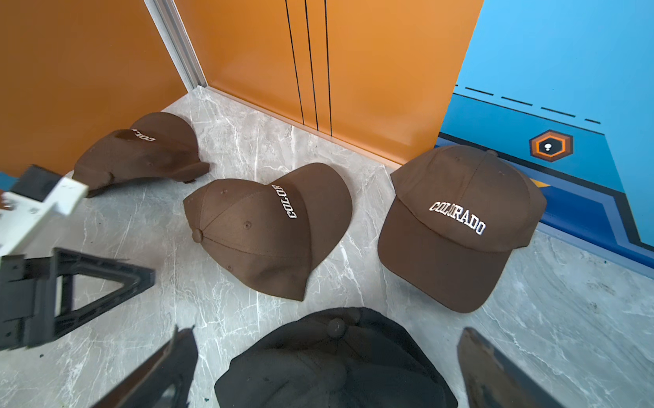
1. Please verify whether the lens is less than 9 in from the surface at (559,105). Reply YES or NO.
NO
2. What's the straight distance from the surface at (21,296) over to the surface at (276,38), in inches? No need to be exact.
18 in
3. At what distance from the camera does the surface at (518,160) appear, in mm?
376 mm
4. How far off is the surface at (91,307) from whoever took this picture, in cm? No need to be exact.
22 cm
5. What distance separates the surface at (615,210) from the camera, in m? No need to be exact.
0.35 m
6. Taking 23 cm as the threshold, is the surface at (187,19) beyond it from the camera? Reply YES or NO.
YES
